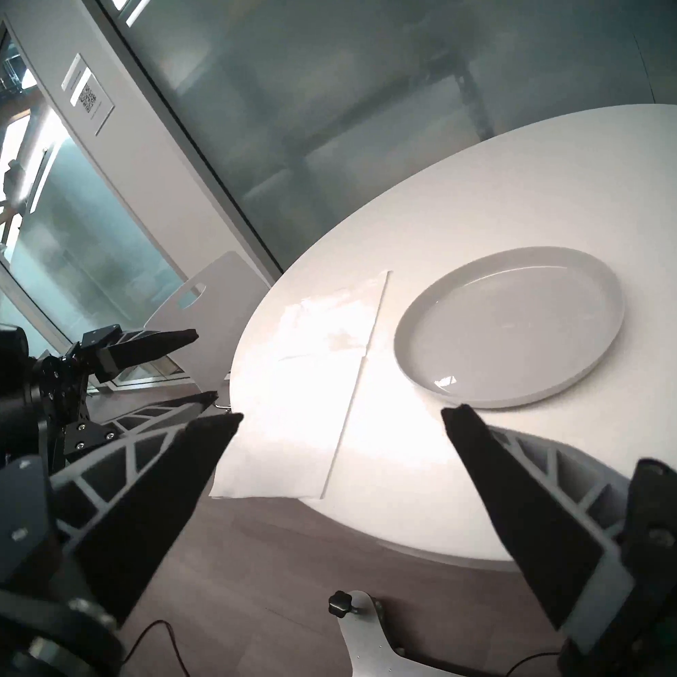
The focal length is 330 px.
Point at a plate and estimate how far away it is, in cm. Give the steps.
Pixel: (511, 326)
Edge pixels: (397, 362), (624, 296)
Span in the image = sqrt((624 - 397)^2 + (362 - 296)^2) = 236 px
True span: about 18.0 cm
Distance = focal length * true span / span in the image = 330 * 18.0 / 236 = 25.2 cm
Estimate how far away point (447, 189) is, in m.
0.615
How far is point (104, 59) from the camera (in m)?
0.931
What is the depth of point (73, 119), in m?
1.155
